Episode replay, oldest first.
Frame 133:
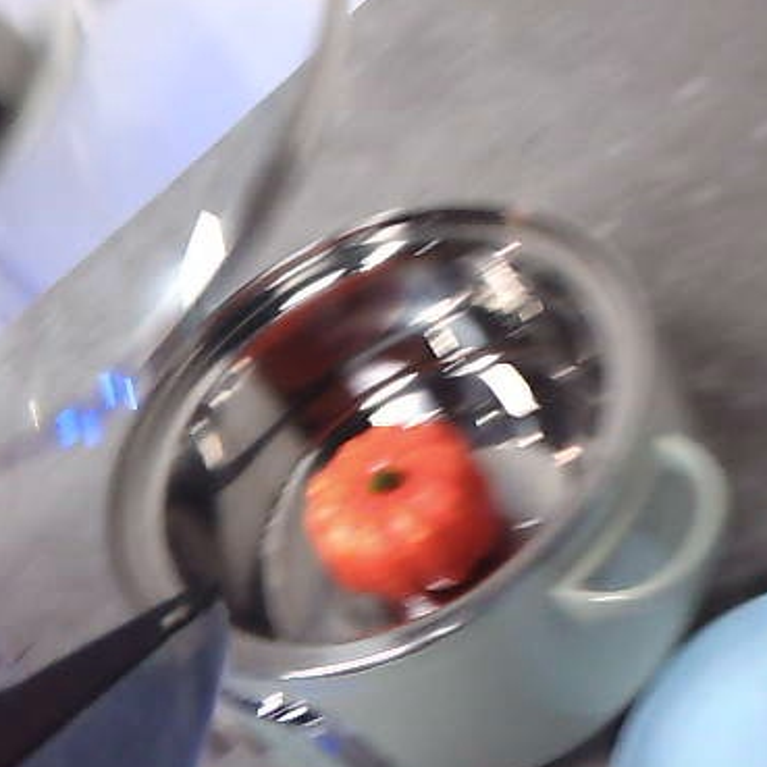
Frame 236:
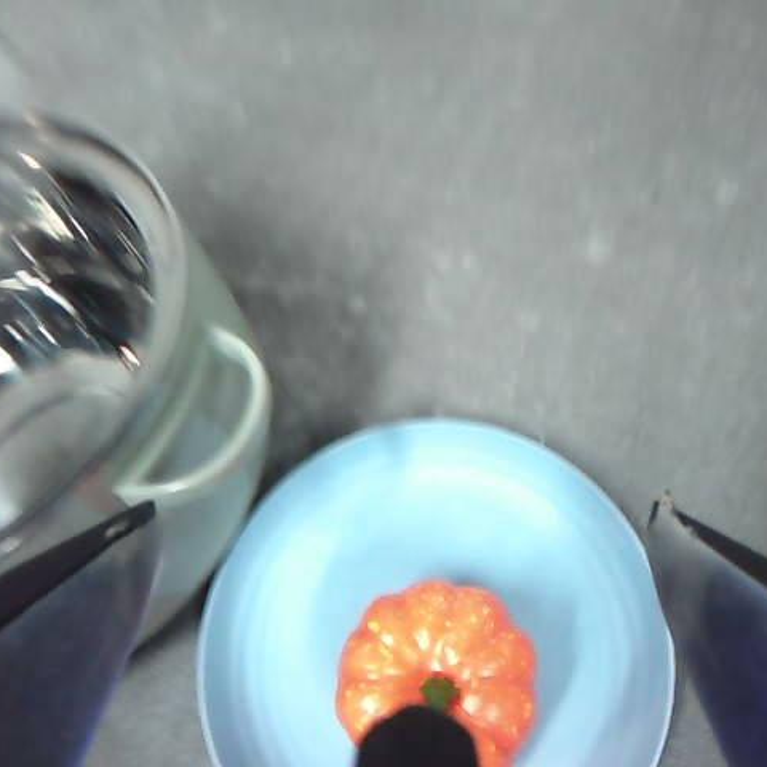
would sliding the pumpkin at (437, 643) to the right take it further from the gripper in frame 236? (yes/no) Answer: Yes.
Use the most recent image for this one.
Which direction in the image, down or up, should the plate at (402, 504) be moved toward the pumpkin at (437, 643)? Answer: down
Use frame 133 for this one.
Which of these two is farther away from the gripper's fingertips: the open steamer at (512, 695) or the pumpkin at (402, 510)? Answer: pumpkin
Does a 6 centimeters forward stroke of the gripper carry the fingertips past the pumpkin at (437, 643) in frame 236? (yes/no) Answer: No.
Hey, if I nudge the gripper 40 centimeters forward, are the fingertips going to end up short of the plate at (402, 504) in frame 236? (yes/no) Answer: No.
